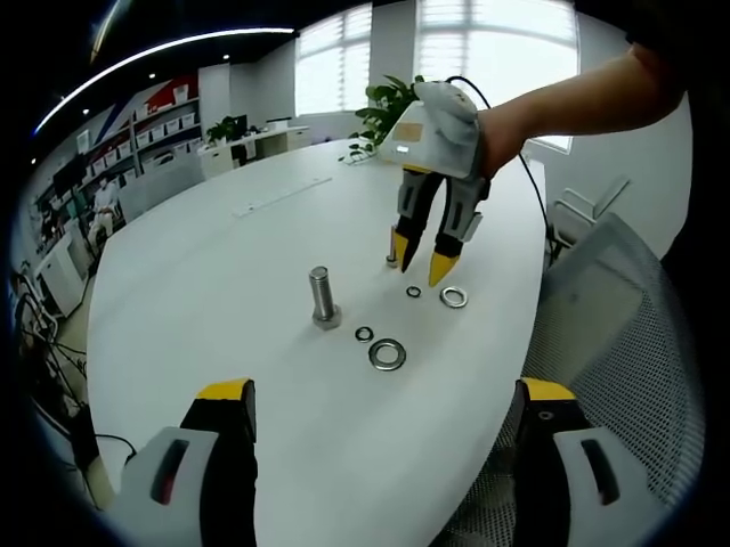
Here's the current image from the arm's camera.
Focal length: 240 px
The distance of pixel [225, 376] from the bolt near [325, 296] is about 0.13 m.
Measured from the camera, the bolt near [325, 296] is 0.23 m away.
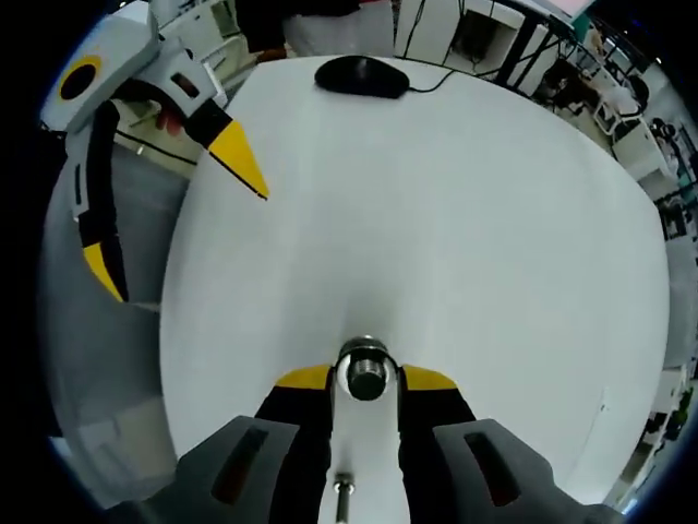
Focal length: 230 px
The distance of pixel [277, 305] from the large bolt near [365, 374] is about 0.10 m.
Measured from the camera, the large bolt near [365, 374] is 0.11 m away.
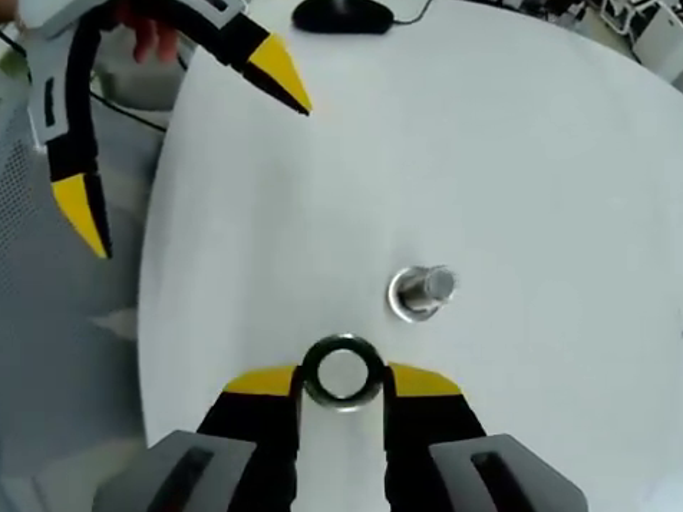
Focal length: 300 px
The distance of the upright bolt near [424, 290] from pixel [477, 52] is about 0.30 m.
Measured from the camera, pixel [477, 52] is 0.26 m away.
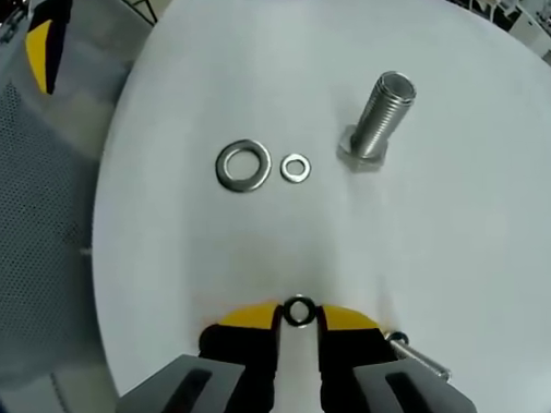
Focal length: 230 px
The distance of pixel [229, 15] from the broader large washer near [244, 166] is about 0.21 m.
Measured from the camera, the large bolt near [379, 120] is 0.10 m away.
